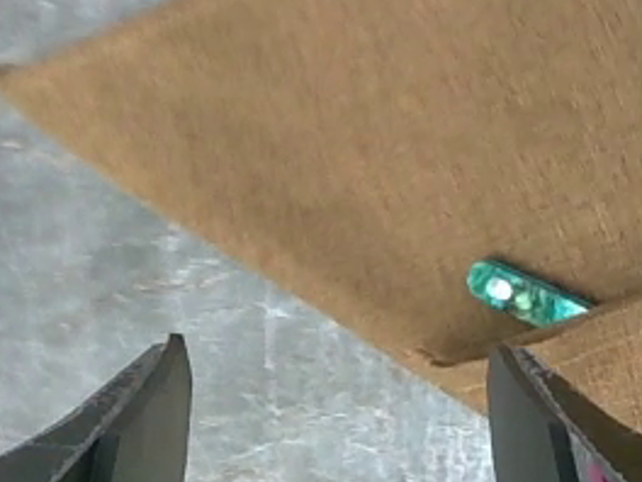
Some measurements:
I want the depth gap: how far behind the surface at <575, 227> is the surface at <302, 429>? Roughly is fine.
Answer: 7 cm
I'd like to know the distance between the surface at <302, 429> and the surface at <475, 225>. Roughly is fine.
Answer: 10 cm
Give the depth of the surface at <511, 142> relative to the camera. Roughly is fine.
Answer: 29 cm
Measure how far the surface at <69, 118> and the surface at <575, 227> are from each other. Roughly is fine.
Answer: 19 cm
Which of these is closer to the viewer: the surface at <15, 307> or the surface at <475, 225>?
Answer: the surface at <475, 225>
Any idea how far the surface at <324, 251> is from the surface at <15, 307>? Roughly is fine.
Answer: 17 cm
